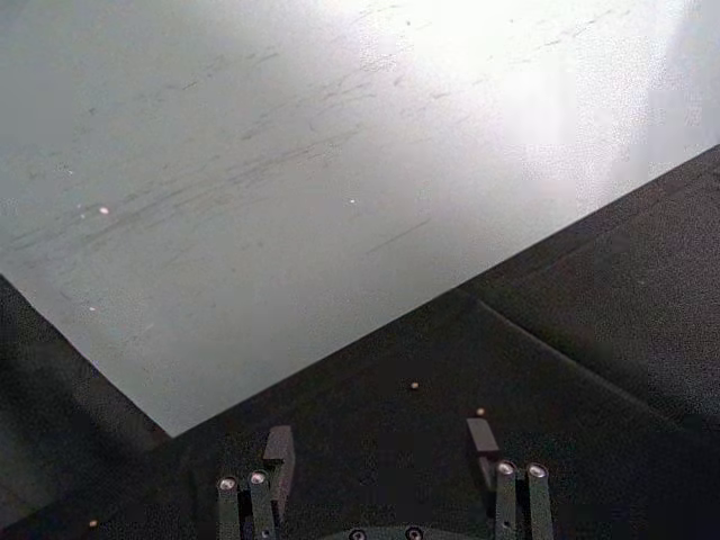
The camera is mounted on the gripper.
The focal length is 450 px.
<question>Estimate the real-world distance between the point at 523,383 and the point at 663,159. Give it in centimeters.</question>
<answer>About 80.4 centimeters, straight-line.</answer>
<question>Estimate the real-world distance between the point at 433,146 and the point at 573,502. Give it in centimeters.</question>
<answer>About 56.5 centimeters, straight-line.</answer>
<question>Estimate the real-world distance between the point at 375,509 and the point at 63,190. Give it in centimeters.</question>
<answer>About 54.4 centimeters, straight-line.</answer>
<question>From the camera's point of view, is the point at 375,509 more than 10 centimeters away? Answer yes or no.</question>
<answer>Yes</answer>
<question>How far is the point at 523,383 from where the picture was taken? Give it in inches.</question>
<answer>Roughly 12.4 inches.</answer>
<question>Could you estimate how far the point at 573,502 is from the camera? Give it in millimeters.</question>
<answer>Somewhere near 238 millimeters.</answer>
